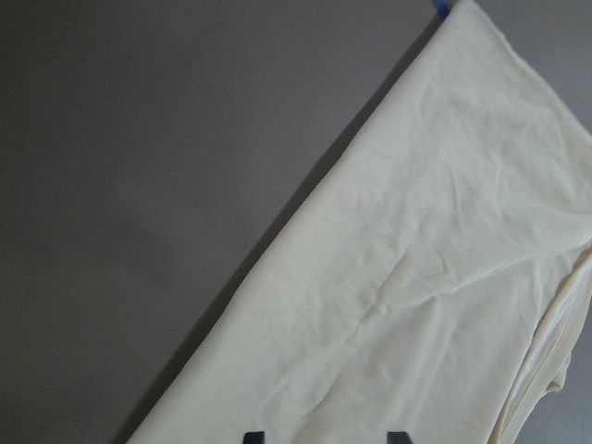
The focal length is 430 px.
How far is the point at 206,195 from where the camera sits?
0.225m

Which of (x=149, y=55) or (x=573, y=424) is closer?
(x=149, y=55)

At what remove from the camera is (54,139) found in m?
0.190

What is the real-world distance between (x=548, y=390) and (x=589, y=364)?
0.226 feet

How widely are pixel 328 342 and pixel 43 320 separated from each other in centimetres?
15.7

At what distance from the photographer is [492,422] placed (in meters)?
0.343

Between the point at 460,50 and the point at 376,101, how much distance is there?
80mm

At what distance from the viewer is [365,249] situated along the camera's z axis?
27.8cm

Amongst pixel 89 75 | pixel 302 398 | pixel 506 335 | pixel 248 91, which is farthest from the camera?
pixel 506 335

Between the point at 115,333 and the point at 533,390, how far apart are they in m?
0.352

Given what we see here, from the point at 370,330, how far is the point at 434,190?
108 millimetres

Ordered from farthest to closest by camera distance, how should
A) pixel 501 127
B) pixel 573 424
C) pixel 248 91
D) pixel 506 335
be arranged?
1. pixel 573 424
2. pixel 506 335
3. pixel 501 127
4. pixel 248 91

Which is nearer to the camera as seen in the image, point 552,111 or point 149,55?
point 149,55

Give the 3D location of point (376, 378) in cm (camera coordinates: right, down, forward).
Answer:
(5.4, 10.3, 28.6)

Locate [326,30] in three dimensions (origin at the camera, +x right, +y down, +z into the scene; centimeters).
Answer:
(1.7, -11.4, 25.3)

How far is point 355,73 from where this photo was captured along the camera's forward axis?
0.265 m

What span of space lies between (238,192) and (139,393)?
0.373 feet

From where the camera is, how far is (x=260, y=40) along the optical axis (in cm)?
23.4

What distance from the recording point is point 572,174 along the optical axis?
375 millimetres

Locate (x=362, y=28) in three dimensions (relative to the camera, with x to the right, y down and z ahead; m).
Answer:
(0.040, -0.121, 0.265)

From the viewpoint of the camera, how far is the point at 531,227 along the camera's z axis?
356 mm

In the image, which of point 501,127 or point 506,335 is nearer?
point 501,127

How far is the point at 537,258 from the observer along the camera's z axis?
365 mm
